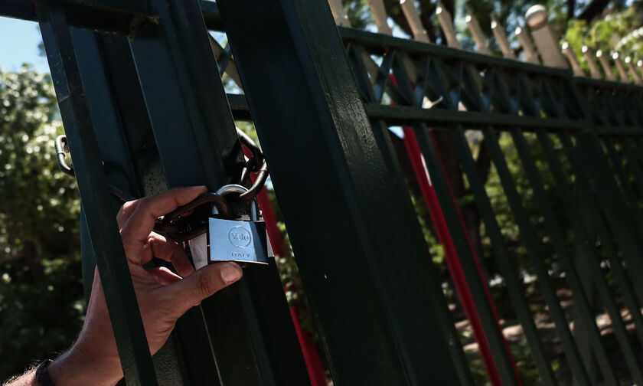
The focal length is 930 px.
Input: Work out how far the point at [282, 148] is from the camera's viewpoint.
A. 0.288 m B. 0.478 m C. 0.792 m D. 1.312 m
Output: C
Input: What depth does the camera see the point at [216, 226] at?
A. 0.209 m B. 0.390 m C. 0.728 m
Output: C
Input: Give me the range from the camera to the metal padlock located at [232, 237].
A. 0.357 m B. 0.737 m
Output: B
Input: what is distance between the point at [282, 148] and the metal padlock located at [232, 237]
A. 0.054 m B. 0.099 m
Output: B
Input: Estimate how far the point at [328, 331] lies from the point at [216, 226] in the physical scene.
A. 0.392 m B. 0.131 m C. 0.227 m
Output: B
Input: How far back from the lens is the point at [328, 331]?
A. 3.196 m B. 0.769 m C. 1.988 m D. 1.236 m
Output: B
